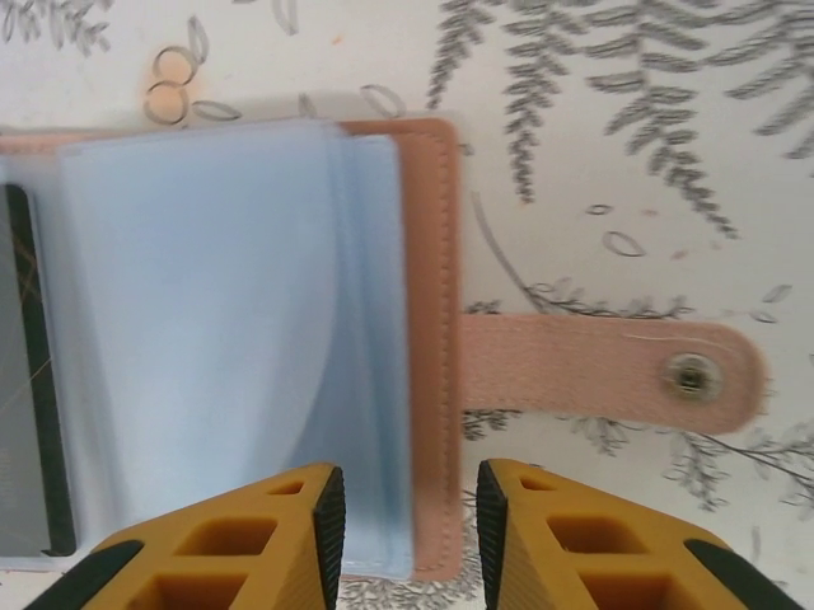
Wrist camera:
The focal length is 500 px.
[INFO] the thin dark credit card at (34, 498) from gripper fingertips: 0.09 meters.
